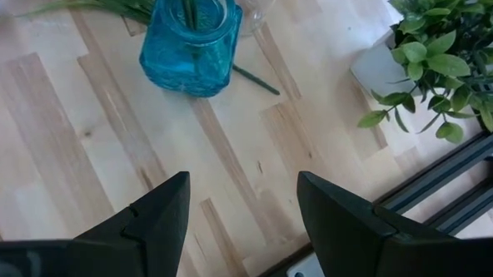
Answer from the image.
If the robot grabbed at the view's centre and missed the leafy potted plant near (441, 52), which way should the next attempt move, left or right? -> right
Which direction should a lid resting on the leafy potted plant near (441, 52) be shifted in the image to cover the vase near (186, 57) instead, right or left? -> left
